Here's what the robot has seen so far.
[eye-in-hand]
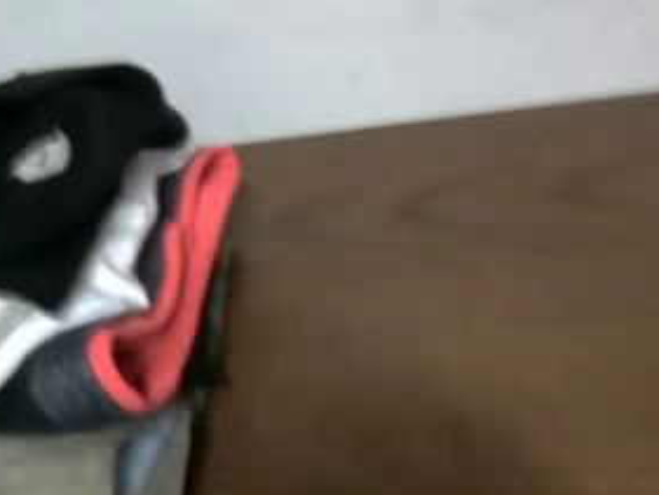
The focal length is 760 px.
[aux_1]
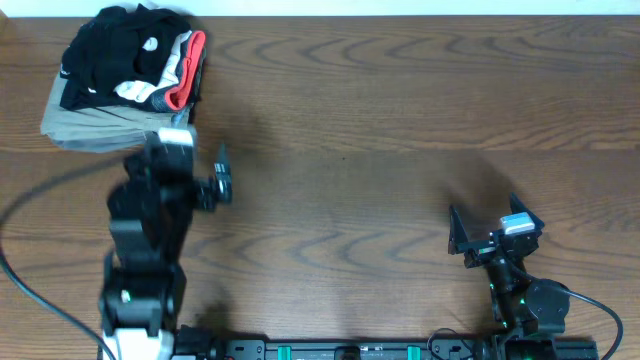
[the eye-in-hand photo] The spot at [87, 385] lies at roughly 33 centimetres from the camera.
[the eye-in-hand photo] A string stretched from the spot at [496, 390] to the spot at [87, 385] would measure 21 centimetres.
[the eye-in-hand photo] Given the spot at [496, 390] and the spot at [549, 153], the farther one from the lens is the spot at [549, 153].
